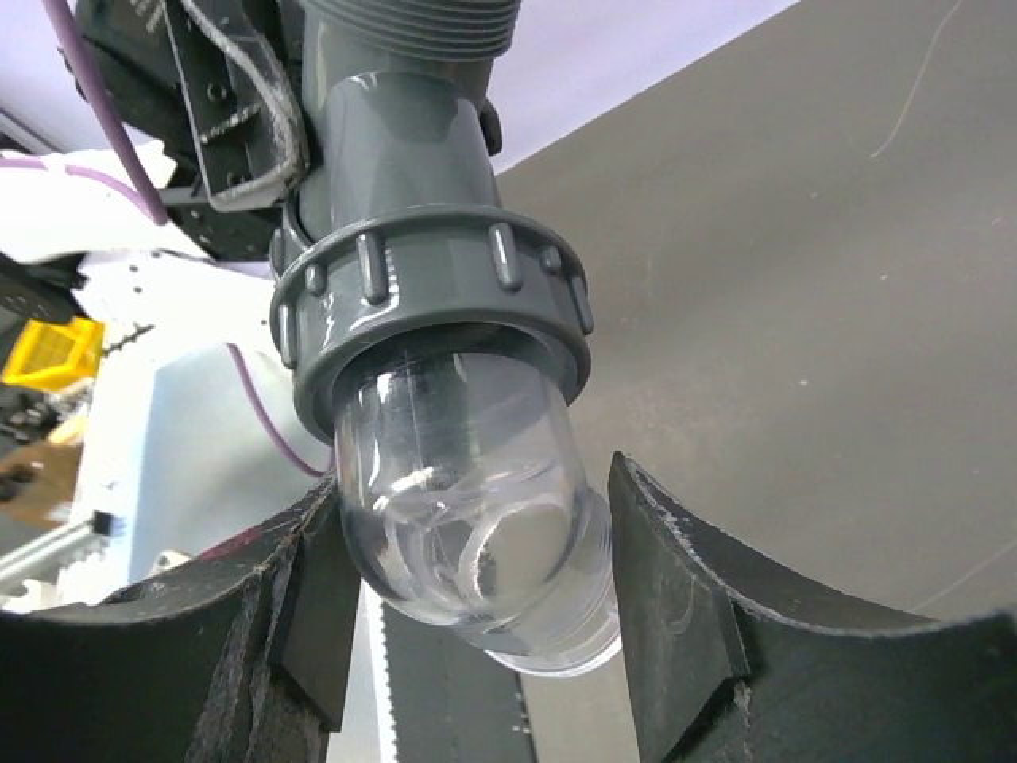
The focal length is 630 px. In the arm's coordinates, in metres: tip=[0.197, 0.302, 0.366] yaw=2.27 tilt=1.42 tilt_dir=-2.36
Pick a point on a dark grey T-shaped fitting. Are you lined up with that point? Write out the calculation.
Dark grey T-shaped fitting: at (398, 245)
Going straight down, the gripper lands at: (492, 471)
Offset right in the image ≈ 0.002 m
Offset up in the image ≈ 0.031 m
Image right, in the arm's axes = (cos(yaw), sin(yaw)) = (cos(2.27), sin(2.27)) = (-0.644, 0.765)
Image up, in the arm's axes = (-sin(yaw), cos(yaw)) = (-0.765, -0.644)
Move = offset right × image right + offset up × image up = 0.002 × (-0.644, 0.765) + 0.031 × (-0.765, -0.644) = (-0.025, -0.018) m
New position = tip + move = (0.197, 0.302) + (-0.025, -0.018) = (0.172, 0.284) m
Distance to move = √((-0.025)² + (-0.018)²) = 0.031 m
Lined up (within 0.02 m)? 0.031 ≥ 0.02, so no
